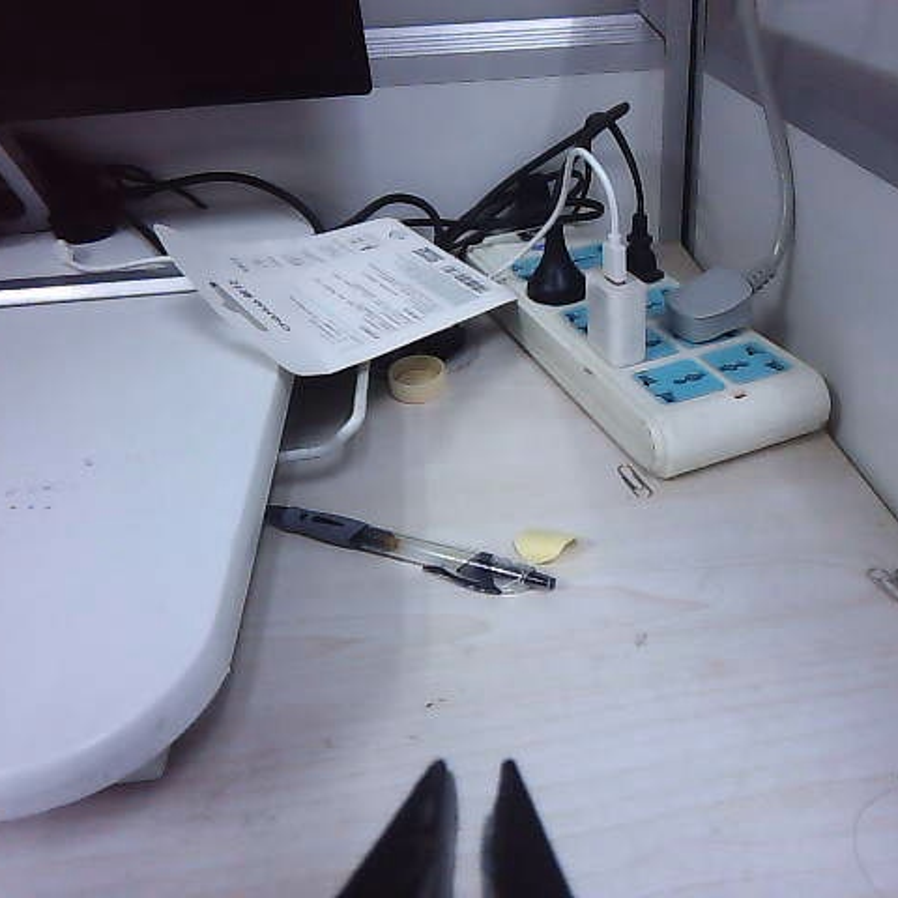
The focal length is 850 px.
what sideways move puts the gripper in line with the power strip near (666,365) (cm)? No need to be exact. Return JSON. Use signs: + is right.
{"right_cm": 6}
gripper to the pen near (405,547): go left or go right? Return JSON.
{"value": "left"}
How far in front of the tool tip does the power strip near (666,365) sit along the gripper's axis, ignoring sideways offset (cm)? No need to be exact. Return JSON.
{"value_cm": 32}
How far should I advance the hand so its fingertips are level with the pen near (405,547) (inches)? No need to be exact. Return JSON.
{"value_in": 9}
